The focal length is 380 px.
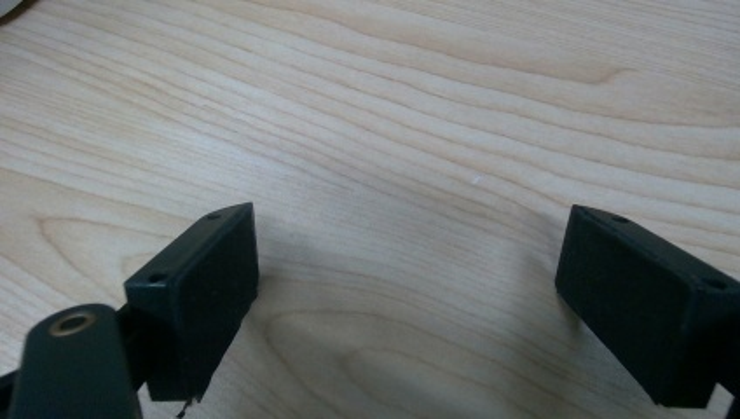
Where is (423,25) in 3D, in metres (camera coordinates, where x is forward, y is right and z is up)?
(0.150, 0.021, 0.073)

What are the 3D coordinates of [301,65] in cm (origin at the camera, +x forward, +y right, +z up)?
(14.0, -2.5, 5.3)

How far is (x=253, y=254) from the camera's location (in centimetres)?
9.7

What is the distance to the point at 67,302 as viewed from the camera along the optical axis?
0.10 metres

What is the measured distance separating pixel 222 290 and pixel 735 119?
168 millimetres

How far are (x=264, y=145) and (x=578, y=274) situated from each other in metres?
0.10

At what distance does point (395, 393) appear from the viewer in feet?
0.30

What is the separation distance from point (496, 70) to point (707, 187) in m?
0.08

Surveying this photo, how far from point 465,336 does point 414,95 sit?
0.266 feet

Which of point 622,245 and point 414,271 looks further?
point 414,271

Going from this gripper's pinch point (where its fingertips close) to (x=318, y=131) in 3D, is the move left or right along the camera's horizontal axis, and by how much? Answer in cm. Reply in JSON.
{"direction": "left", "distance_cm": 2.6}

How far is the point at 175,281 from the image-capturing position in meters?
0.06

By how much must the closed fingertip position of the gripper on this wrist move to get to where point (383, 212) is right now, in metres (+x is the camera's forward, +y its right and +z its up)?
(0.000, -0.005, 0.006)

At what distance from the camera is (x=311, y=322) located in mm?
98

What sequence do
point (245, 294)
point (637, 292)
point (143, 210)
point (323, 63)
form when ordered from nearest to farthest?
point (637, 292), point (245, 294), point (143, 210), point (323, 63)

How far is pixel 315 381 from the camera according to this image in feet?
0.30

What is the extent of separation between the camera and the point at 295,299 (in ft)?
0.33

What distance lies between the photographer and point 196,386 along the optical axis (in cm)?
6.5

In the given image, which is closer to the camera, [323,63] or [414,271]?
[414,271]

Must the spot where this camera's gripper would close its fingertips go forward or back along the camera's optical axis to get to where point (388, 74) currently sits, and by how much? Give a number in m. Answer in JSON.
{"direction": "forward", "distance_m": 0.025}

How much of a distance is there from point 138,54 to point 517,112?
0.14 meters

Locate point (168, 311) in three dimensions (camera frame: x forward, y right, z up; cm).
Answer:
(6.0, -3.2, -1.6)

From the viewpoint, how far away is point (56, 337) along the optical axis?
0.06 metres

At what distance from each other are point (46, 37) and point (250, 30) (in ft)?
0.26

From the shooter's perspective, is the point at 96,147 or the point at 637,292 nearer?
the point at 637,292

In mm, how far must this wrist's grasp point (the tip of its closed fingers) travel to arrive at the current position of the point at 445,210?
15

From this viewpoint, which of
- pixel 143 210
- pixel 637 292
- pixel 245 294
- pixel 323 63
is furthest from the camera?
pixel 323 63
